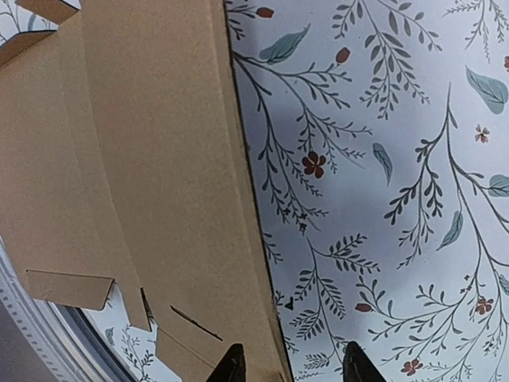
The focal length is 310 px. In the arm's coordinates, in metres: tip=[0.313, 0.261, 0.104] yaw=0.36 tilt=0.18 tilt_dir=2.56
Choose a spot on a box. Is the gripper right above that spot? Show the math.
Box: at (127, 191)
Spot straight below the gripper: (309, 240)
Error right in the image ≈ -0.102 m
Error up in the image ≈ 0.037 m
Image right, in the arm's axes = (cos(yaw), sin(yaw)) = (cos(0.36), sin(0.36)) = (0.936, 0.352)
Image up, in the arm's axes = (-sin(yaw), cos(yaw)) = (-0.352, 0.936)
Move = error right · image right + error up · image up = -0.102 · (0.936, 0.352) + 0.037 · (-0.352, 0.936) = (-0.108, -0.001) m
Goal = tip + move = (0.313, 0.261) + (-0.108, -0.001) = (0.205, 0.260) m
Distance to move = √((-0.108)² + (-0.001)²) = 0.108 m
Lined up (within 0.02 m)? 0.108 ≥ 0.02, so no
